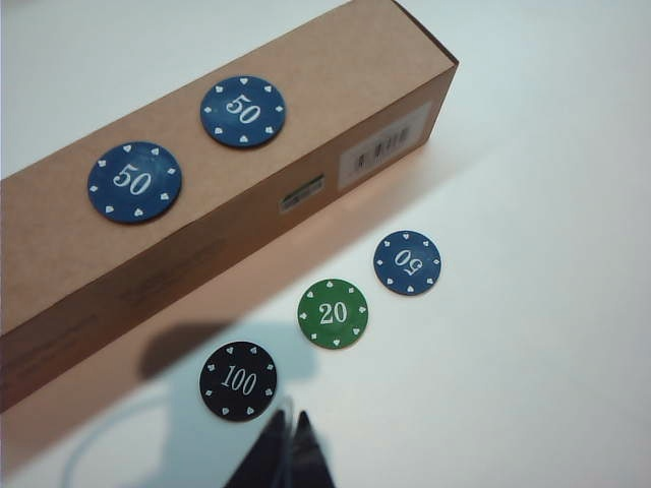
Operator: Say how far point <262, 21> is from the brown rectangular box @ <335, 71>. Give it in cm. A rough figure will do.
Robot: Straight line: 13 cm.
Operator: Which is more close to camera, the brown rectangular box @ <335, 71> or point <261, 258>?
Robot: the brown rectangular box @ <335, 71>
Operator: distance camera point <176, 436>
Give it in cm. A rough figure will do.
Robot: Close to 23 cm.
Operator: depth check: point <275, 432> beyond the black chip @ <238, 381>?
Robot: no
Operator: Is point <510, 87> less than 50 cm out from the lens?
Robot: yes
